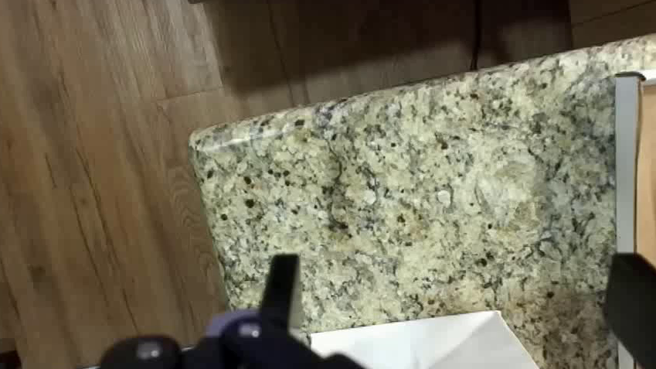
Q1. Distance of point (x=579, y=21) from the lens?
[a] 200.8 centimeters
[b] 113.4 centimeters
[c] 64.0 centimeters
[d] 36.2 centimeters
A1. b

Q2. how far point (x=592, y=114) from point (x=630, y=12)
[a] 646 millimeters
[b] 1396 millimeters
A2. a

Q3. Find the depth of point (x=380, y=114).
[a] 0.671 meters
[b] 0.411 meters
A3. b

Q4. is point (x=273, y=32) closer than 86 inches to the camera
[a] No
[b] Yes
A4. b

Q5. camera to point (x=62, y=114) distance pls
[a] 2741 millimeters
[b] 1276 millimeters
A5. b

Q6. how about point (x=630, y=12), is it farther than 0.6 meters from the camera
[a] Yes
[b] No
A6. a

